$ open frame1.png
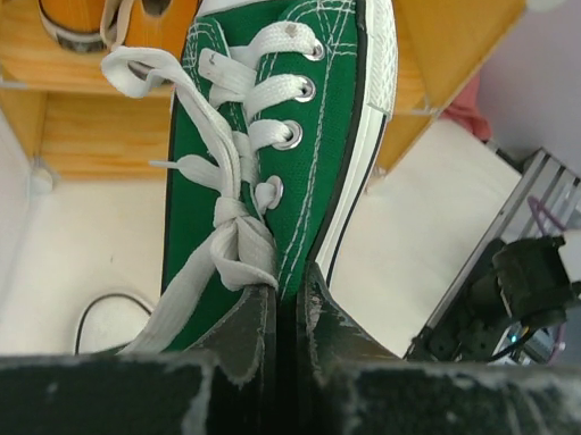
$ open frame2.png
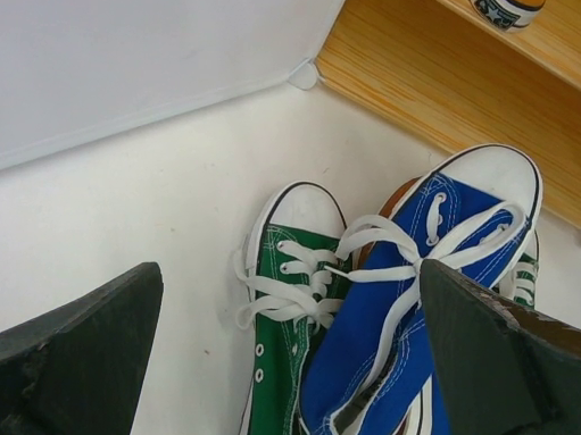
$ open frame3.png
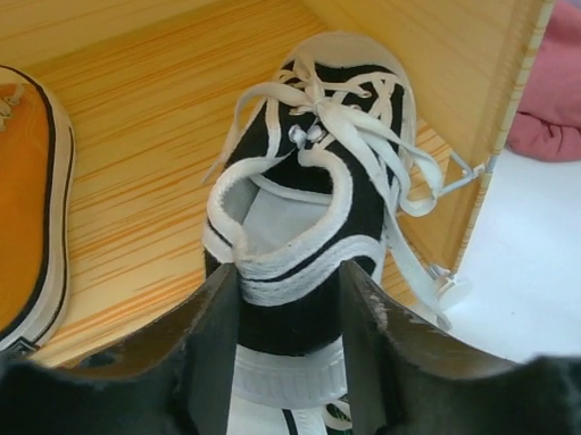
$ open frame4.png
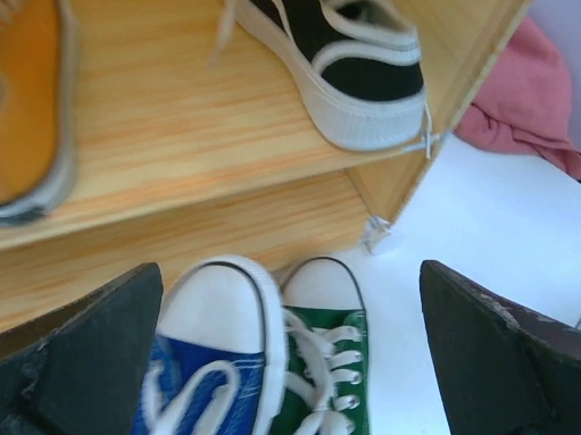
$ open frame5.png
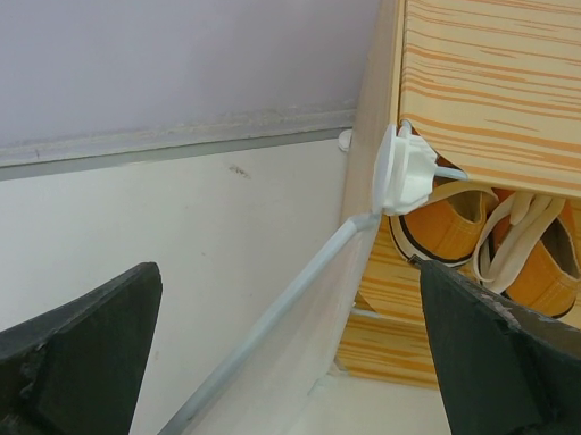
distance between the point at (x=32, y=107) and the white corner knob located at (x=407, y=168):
511 mm.
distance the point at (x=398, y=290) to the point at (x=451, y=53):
171 mm.
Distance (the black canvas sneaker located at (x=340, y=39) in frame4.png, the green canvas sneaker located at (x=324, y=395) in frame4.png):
235 mm.
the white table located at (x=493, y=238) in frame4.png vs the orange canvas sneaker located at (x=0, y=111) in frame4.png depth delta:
232 mm.
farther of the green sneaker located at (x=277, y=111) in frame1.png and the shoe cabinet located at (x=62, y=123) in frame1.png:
The shoe cabinet.
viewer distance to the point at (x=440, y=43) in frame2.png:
568 mm.
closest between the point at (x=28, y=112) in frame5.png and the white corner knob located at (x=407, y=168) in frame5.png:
The white corner knob located at (x=407, y=168) in frame5.png.
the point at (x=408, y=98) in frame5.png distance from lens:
194 mm.
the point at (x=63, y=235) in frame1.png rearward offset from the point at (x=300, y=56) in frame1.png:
321 mm.
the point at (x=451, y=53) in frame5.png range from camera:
214 mm.
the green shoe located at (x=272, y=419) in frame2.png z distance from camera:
280 mm.
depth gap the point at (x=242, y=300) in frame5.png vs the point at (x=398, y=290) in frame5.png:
152 mm.
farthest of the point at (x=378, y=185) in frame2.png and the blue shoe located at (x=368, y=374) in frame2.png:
The point at (x=378, y=185) in frame2.png.
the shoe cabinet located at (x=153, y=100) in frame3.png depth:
333 mm.
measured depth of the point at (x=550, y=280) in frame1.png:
414 mm.
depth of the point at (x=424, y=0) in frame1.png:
456 mm.
